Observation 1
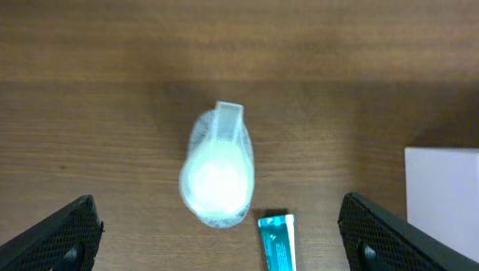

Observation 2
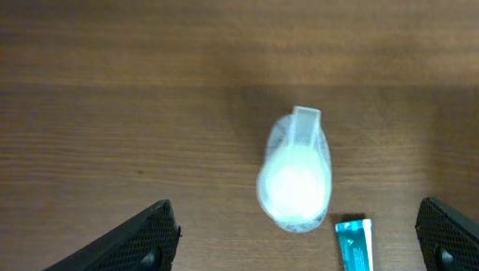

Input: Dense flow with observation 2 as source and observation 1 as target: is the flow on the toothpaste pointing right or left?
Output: Left
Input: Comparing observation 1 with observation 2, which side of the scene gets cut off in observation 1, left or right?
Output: Left
